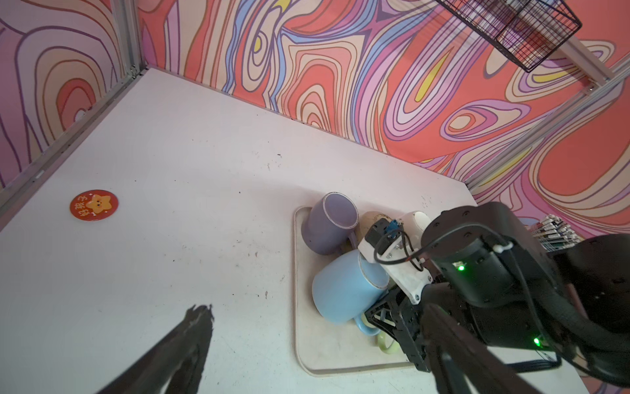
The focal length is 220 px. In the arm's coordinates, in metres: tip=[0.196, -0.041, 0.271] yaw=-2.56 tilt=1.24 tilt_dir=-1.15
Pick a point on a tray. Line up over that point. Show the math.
Tray: pixel (333, 349)
Going straight down, the gripper lands at: (225, 378)
Gap right in the image ≈ 0.149 m
Gap up in the image ≈ 0.036 m
Image right, in the arm's axes = (cos(yaw), sin(yaw)) = (cos(-2.56), sin(-2.56)) = (-0.836, -0.549)
Image up, in the arm's axes = (-sin(yaw), cos(yaw)) = (0.549, -0.836)
Move = gap right · image right + gap up · image up = 0.149 · (-0.836, -0.549) + 0.036 · (0.549, -0.836) = (-0.105, -0.112) m
Goal = tip + move = (0.196, -0.041) + (-0.105, -0.112) = (0.091, -0.153) m
Distance to move = √((-0.105)² + (-0.112)²) = 0.154 m
Lined up already (within 0.02 m)? 0.154 ≥ 0.02, so no
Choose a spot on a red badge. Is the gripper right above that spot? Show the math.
Red badge: pixel (95, 204)
Going straight down, the gripper lands at: (225, 378)
Gap right in the image ≈ -0.227 m
Gap up in the image ≈ 0.178 m
Image right, in the arm's axes = (cos(yaw), sin(yaw)) = (cos(-2.56), sin(-2.56)) = (-0.836, -0.549)
Image up, in the arm's axes = (-sin(yaw), cos(yaw)) = (0.549, -0.836)
Move = gap right · image right + gap up · image up = -0.227 · (-0.836, -0.549) + 0.178 · (0.549, -0.836) = (0.287, -0.024) m
Goal = tip + move = (0.196, -0.041) + (0.287, -0.024) = (0.483, -0.065) m
Distance to move = √(0.287² + (-0.024)²) = 0.288 m
Lined up (within 0.02 m)? 0.288 ≥ 0.02, so no
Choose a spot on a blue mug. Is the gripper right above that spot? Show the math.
Blue mug: pixel (351, 282)
Going straight down, the gripper lands at: (225, 378)
Gap right in the image ≈ 0.124 m
Gap up in the image ≈ 0.091 m
Image right, in the arm's axes = (cos(yaw), sin(yaw)) = (cos(-2.56), sin(-2.56)) = (-0.836, -0.549)
Image up, in the arm's axes = (-sin(yaw), cos(yaw)) = (0.549, -0.836)
Move = gap right · image right + gap up · image up = 0.124 · (-0.836, -0.549) + 0.091 · (0.549, -0.836) = (-0.054, -0.144) m
Goal = tip + move = (0.196, -0.041) + (-0.054, -0.144) = (0.142, -0.185) m
Distance to move = √((-0.054)² + (-0.144)²) = 0.154 m
Lined up (within 0.02 m)? 0.154 ≥ 0.02, so no
